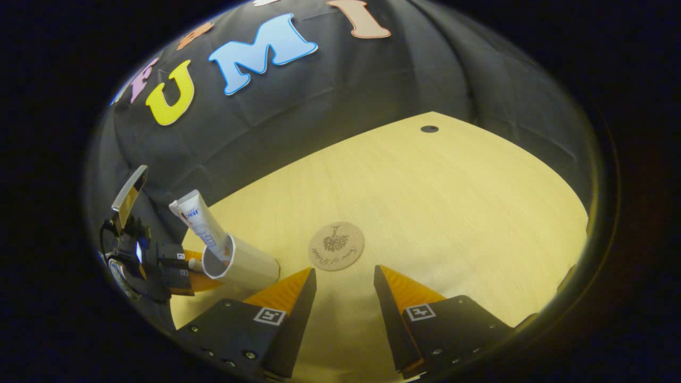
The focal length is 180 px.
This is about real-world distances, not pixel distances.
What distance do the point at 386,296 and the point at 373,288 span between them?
0.10 meters

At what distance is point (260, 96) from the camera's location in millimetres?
425

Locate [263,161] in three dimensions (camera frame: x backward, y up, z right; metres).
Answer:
(-0.595, 0.196, -0.265)

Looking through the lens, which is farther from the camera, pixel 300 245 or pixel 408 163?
pixel 408 163

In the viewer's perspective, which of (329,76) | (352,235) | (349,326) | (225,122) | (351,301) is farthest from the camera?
(225,122)

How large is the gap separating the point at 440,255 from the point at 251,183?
65.0 centimetres

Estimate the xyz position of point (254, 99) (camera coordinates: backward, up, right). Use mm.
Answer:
(-429, 405, -266)

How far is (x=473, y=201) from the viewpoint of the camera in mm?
216

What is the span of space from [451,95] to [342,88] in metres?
0.45

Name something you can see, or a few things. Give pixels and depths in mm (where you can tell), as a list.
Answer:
- toothpaste [199, 223]
- desktop [452, 213]: 224 mm
- coaster [336, 246]: 266 mm
- cup [245, 263]: 200 mm

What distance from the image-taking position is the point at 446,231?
0.689 ft

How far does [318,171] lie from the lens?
46.2 centimetres

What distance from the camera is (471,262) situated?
164mm

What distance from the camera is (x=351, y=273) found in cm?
22.4

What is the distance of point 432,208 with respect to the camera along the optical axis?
24.5 centimetres

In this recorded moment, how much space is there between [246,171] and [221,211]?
8.03 inches

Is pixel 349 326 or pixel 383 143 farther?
pixel 383 143

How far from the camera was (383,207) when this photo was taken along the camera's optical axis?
0.29 meters
